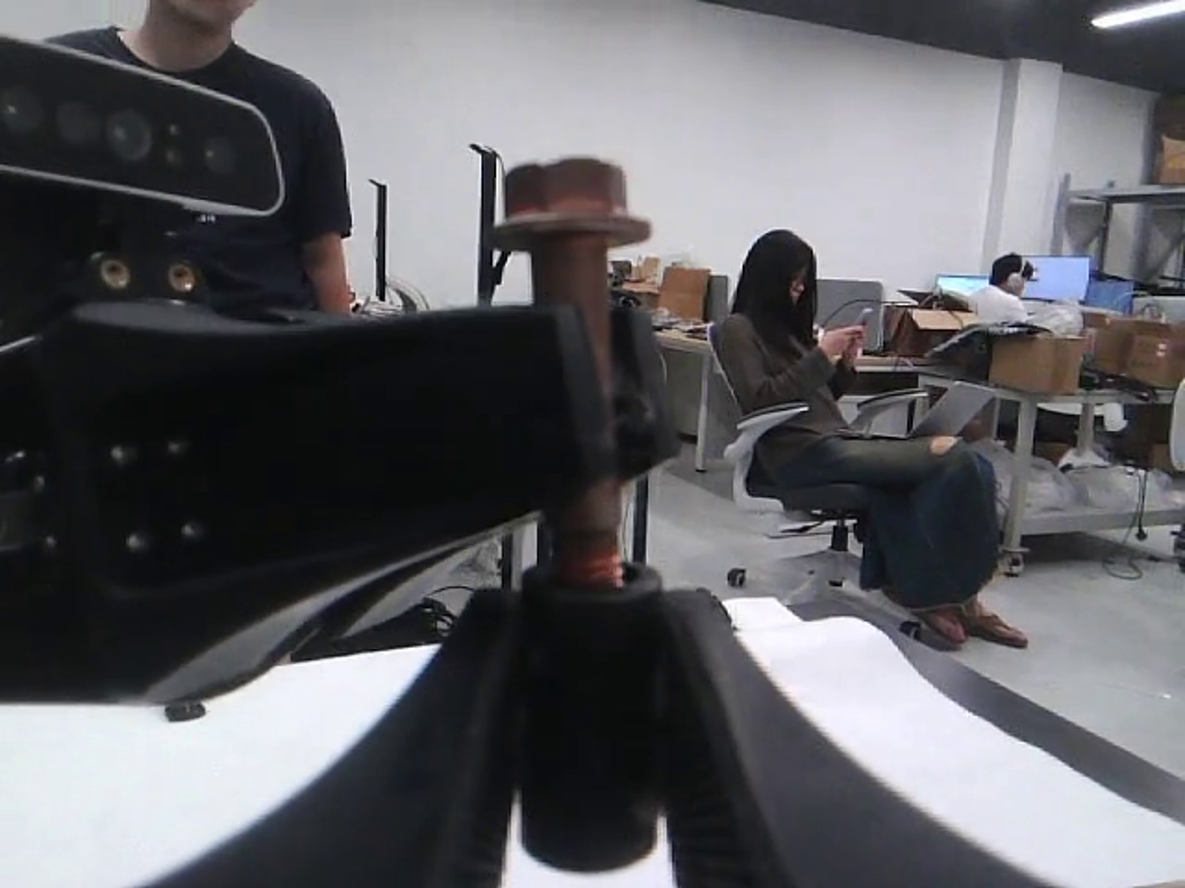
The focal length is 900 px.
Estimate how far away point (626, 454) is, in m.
0.108
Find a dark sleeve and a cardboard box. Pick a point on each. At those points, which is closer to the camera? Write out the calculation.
Dark sleeve: pixel (323, 189), depth ≈ 155.8 cm
Cardboard box: pixel (1043, 365), depth ≈ 303.7 cm
Comparison: 155.8 < 303.7
Closer to the camera: dark sleeve
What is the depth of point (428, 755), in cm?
7.6
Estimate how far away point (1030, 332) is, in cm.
306.7
